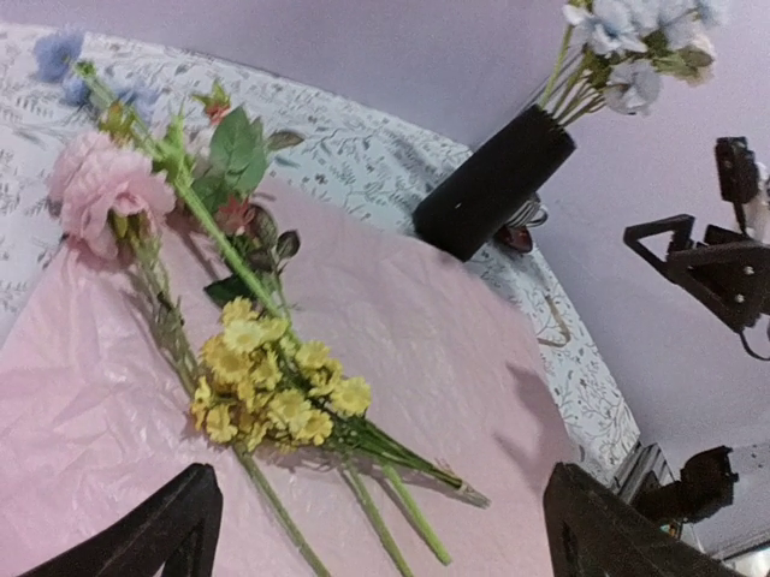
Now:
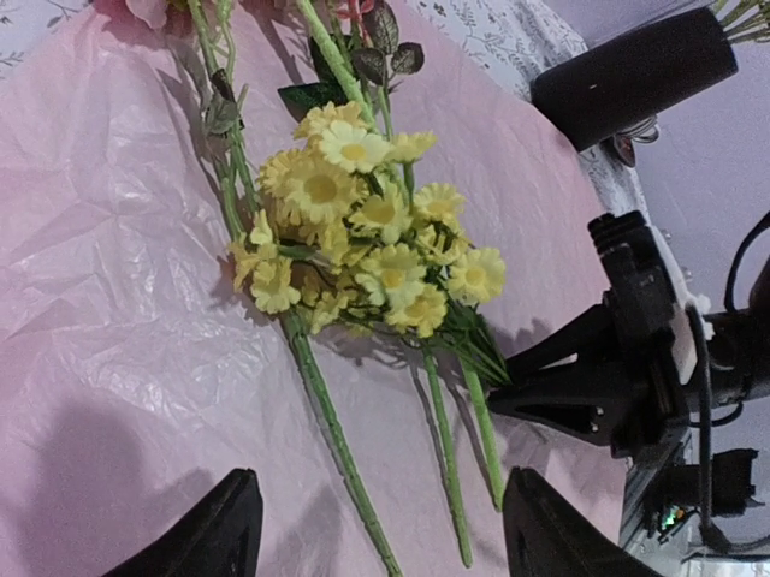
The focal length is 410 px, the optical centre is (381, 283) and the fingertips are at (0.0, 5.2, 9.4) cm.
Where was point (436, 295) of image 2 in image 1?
[321, 415]
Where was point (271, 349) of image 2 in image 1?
[229, 466]
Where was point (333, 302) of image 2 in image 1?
[259, 430]
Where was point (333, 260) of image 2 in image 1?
[247, 404]
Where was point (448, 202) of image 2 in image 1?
[321, 353]
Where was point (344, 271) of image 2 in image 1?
[261, 409]
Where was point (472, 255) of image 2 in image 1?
[343, 384]
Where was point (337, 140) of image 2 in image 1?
[234, 333]
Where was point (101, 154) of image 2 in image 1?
[96, 353]
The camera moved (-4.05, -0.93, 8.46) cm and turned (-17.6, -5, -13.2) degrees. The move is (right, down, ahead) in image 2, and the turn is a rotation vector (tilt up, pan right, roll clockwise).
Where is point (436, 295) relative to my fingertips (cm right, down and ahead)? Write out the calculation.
Match in image 1: (321, 415)
Lens distortion: small
Without the rotation = (321, 415) rotated by (17.6, 5, 13.2) degrees = (346, 273)
Disparity in x = 346 - 436 = -90 px
Pixels from centre = 346 - 381 = -35 px
Depth = (focal length * move right - pixels from centre * move ahead) / disparity = (410 * (-4.05) - (-35) * 8.46) / (-90) = (-1660.5 - (-296.1)) / (-90) = -1364.4 / (-90) = 15.2 cm
Right of the camera = (x - centre x) * depth / focal length = (436 - 381) * 15.2 / 410 = 2.0 cm
Down from the camera = (y - centre y) * depth / focal length = (295 - 283) * 15.2 / 410 = 0.4 cm
From the fingertips = (right, down, depth) - fingertips = (2.0, 0.4, 15.2) - (0.0, 5.2, 9.4) = (2.0, -4.8, 5.8) cm
Would closing now pinch that exact spot? no
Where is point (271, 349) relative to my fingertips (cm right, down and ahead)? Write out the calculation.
Match in image 1: (229, 466)
Lens distortion: too large to triangulate
Estimated depth ≈ 15.9 cm
Right of the camera ≈ -4.4 cm
Down from the camera ≈ 2.7 cm
From the fingertips = (right, down, depth) - fingertips = (-4.4, 2.7, 15.9) - (0.0, 5.2, 9.4) = (-4.4, -2.5, 6.5) cm
Would closing now pinch that exact spot? no
